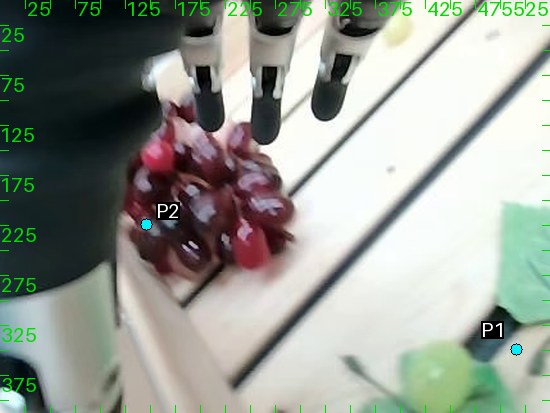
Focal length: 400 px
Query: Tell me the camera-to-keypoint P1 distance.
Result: 7.5 inches.
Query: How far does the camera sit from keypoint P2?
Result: 10.9 inches.
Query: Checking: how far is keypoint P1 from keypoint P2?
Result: 8.5 inches.
